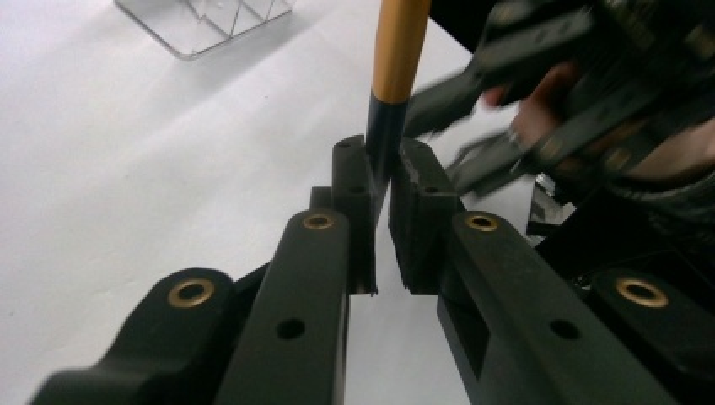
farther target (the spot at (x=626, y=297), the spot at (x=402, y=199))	spot at (x=402, y=199)
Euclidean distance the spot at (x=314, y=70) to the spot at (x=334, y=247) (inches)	9.7
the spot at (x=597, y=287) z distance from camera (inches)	2.5
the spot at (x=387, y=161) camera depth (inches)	4.1
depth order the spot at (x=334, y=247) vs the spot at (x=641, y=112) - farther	spot at (x=641, y=112)
